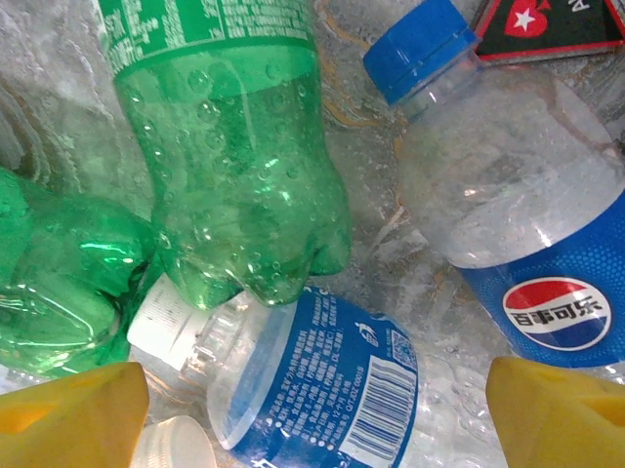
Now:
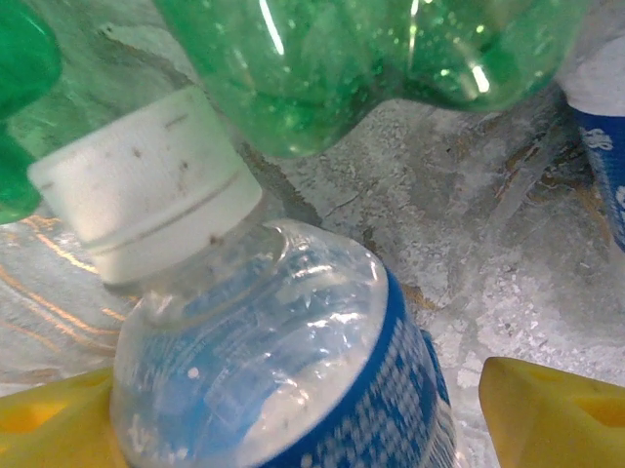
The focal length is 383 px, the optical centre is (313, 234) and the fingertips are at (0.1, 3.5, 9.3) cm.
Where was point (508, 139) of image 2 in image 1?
[431, 263]
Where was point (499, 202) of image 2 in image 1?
[434, 303]
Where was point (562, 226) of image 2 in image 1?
[486, 319]
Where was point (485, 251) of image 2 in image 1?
[431, 337]
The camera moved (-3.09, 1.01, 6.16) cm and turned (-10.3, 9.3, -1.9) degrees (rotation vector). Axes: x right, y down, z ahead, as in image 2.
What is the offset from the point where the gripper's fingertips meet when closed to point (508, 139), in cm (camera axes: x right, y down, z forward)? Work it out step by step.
Match in image 1: (431, 263)
Lens distortion: small
Without the rotation = (431, 263) rotated by (10.3, -9.3, 1.9) degrees = (366, 197)
Parallax in x = 366 - 508 = -142 px
Pixels from centre = 366 - 313 = 53 px
Depth = (focal length × move right - pixels from centre × move ahead) / parallax = (383 × (-3.09) - 53 × 6.16) / (-142) = (-1183.47 - 326.48) / (-142) = -1509.95 / (-142) = 10.6 cm
Right of the camera = (x - centre x) × depth / focal length = (508 - 313) × 10.6 / 383 = 5.4 cm
Down from the camera = (y - centre y) × depth / focal length = (139 - 234) × 10.6 / 383 = -2.6 cm
Offset = (right, down, depth) - fingertips = (5.4, -2.6, 10.6) - (0.1, 3.5, 9.3) = (5.3, -6.1, 1.3) cm
Between the fingers? no
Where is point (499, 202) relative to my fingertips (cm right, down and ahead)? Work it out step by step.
Match in image 1: (434, 303)
Lens distortion: small
Without the rotation = (434, 303) rotated by (10.3, -9.3, 1.9) degrees = (366, 235)
Parallax in x = 366 - 499 = -133 px
Pixels from centre = 366 - 313 = 53 px
Depth = (focal length × move right - pixels from centre × move ahead) / parallax = (383 × (-3.09) - 53 × 6.16) / (-133) = (-1183.47 - 326.48) / (-133) = -1509.95 / (-133) = 11.4 cm
Right of the camera = (x - centre x) × depth / focal length = (499 - 313) × 11.4 / 383 = 5.5 cm
Down from the camera = (y - centre y) × depth / focal length = (202 - 234) × 11.4 / 383 = -1.0 cm
Offset = (right, down, depth) - fingertips = (5.5, -1.0, 11.4) - (0.1, 3.5, 9.3) = (5.4, -4.5, 2.1) cm
Between the fingers? no
